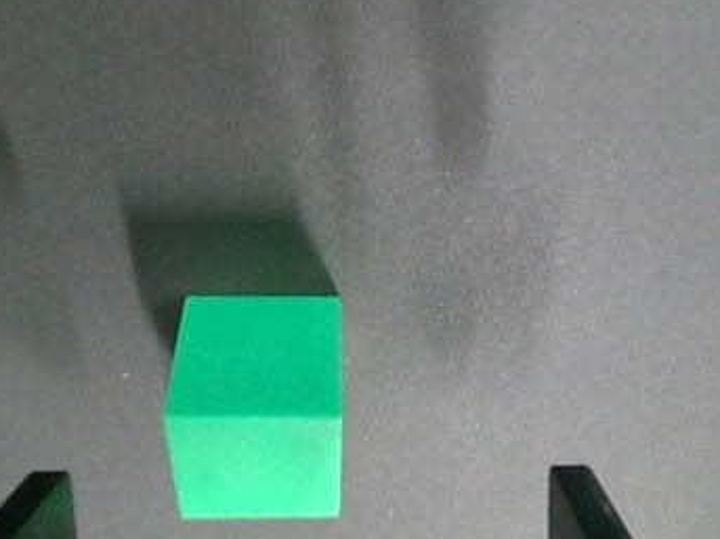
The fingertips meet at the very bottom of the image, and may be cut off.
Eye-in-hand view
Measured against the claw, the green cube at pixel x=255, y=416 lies left.
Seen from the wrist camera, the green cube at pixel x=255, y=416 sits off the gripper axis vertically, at 2.3 cm up.
